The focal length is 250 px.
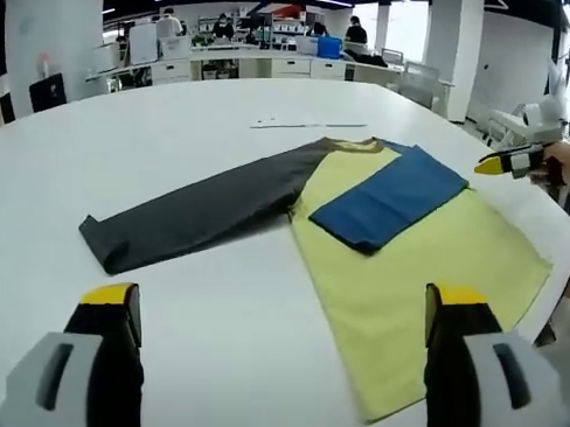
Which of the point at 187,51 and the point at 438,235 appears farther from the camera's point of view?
the point at 187,51

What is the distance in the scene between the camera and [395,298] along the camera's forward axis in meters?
0.21

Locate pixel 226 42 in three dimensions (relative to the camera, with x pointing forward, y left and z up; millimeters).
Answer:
(4433, 1326, 3786)

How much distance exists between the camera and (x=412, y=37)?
4.12 m

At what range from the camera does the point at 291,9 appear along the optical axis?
200.75 inches

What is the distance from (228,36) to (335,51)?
3725 millimetres

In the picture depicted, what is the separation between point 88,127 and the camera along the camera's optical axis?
0.49 metres

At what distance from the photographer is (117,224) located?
25.2cm

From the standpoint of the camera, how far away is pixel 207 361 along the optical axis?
15.8 centimetres

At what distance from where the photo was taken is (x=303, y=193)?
1.058ft

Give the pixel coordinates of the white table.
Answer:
(35, 189)

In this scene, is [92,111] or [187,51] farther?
[187,51]

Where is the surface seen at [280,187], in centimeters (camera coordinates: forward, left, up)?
(32.2, 0.5, 3.4)

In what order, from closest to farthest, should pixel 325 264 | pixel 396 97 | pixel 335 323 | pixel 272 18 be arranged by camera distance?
pixel 335 323 < pixel 325 264 < pixel 396 97 < pixel 272 18

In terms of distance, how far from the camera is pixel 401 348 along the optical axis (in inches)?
6.69

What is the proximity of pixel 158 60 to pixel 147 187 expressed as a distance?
7.251 ft

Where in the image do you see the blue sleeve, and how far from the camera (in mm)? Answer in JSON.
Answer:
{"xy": [391, 201], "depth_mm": 319}

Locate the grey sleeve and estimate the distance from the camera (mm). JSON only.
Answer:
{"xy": [199, 218], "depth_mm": 274}

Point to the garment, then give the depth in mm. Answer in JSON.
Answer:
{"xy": [409, 259], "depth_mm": 245}

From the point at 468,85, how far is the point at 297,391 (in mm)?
5131

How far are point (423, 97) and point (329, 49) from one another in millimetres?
1188
